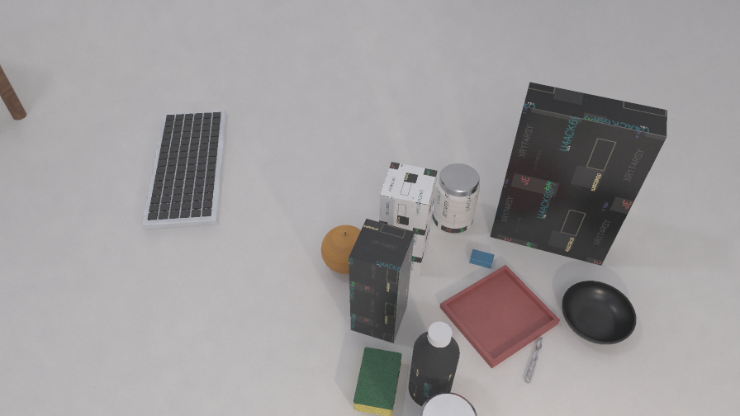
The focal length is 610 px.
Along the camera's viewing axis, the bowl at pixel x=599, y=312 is 0.980 m out.
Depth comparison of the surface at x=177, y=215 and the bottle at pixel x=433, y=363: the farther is the surface at x=177, y=215.
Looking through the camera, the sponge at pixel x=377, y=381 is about 0.870 m away.
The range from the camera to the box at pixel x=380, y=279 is 0.826 m.
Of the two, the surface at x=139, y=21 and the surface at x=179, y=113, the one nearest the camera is the surface at x=179, y=113.
